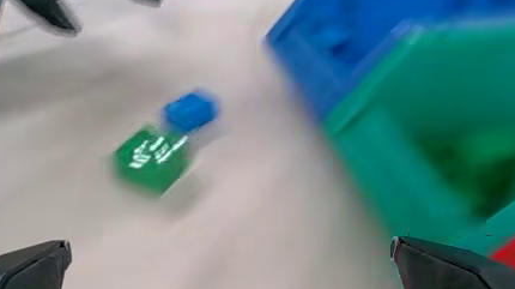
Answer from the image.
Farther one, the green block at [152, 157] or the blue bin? blue bin
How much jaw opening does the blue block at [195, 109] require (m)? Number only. 0.023
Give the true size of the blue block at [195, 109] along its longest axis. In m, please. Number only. 0.034
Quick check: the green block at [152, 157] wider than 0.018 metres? Yes
